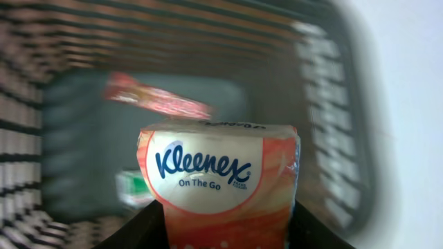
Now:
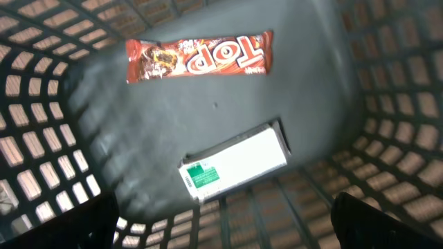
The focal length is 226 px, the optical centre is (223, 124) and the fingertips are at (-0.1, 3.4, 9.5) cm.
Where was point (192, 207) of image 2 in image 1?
[118, 212]
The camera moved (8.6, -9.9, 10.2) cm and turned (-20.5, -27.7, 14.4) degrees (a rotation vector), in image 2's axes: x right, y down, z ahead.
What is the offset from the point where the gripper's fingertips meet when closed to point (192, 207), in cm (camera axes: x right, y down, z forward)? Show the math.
In image 1: (118, 212)
Lens distortion: small
With the camera's turn undone = (118, 212) rotated by (20.5, 27.7, -14.4) degrees = (249, 130)
Parallax in y = 130 - 207 = -77 px
Pixels from centre = 130 - 124 = 6 px
Depth = (focal length * move down - pixels from centre * move ahead) / parallax = (226 * (-9.9) - 6 * 10.2) / (-77) = (-2237.4 - 61.2) / (-77) = -2298.6 / (-77) = 29.9 cm
Right of the camera = (x - centre x) * depth / focal length = (192 - 223) * 29.9 / 226 = -4.1 cm
Down from the camera = (y - centre y) * depth / focal length = (207 - 124) * 29.9 / 226 = 11.0 cm
Offset = (right, down, depth) - fingertips = (-4.1, 11.0, 29.9) - (-0.1, 3.4, 9.5) = (-4.0, 7.6, 20.4) cm
Between the fingers? no
